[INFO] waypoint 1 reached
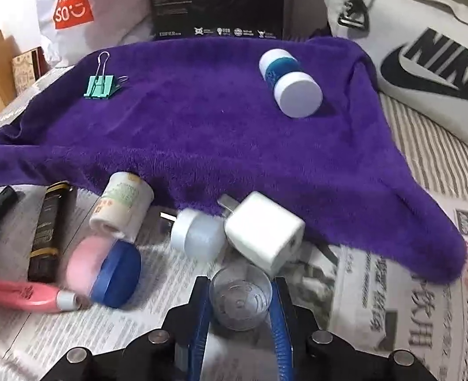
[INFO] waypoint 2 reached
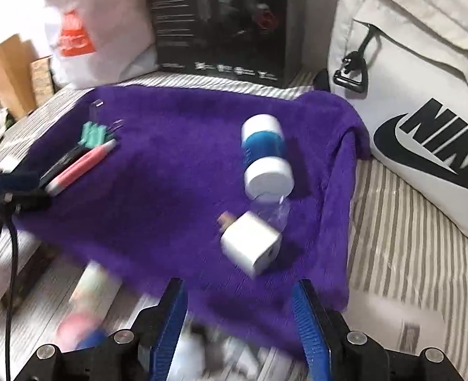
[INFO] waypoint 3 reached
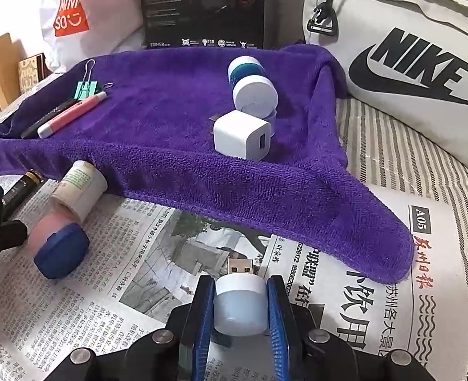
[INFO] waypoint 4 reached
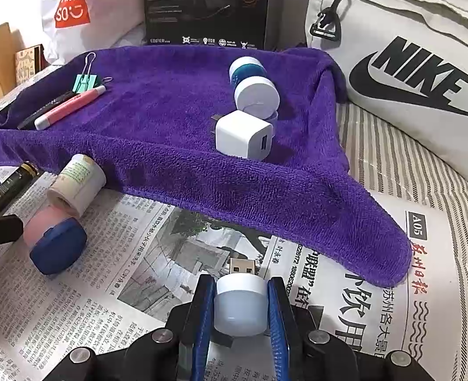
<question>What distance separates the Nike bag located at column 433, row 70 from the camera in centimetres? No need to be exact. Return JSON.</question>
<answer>{"value_cm": 18}</answer>
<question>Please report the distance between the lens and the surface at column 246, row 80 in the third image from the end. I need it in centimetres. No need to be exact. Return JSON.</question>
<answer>{"value_cm": 37}</answer>
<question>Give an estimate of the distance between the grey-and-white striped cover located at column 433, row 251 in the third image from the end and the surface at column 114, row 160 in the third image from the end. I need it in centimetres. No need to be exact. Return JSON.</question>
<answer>{"value_cm": 32}</answer>
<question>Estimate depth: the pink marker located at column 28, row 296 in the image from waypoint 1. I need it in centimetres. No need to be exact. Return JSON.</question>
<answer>{"value_cm": 11}</answer>
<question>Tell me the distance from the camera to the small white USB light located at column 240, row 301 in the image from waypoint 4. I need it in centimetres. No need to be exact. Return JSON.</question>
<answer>{"value_cm": 10}</answer>
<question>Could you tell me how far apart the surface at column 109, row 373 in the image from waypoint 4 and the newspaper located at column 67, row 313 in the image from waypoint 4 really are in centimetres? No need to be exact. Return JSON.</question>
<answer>{"value_cm": 7}</answer>
